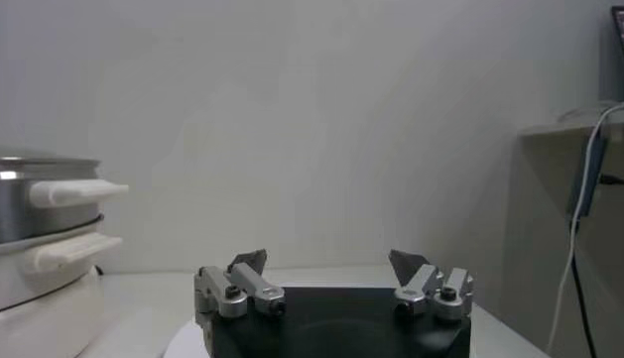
**Question:** Of the spot at pixel [86, 223] and the spot at pixel [587, 241], which one is farther from the camera?
**Answer:** spot at pixel [587, 241]

**Question:** What's the spatial distance between the spot at pixel [587, 241] and the spot at pixel [490, 133] (cm)?
**Answer:** 31.4

**Question:** How far does the camera sit from the spot at pixel [544, 156] (cm)?
**Answer:** 72.2

**Question:** please estimate depth for the spot at pixel [52, 160]
Report lengths in cm.
**Answer:** 31.3

**Question:** The spot at pixel [86, 223] to the spot at pixel [544, 156], how far (cm)?
**Answer:** 85.9

**Question:** What distance is the spot at pixel [44, 59] from the camera at (cm)?
**Answer:** 62.2

**Question:** Would the spot at pixel [119, 42] be more than 40 centimeters from the camera in this shot?
**Answer:** yes

**Question:** Report the point-to-point distance between the spot at pixel [44, 59] and the spot at pixel [119, 42]. Report lengths in cm.
**Answer:** 14.5

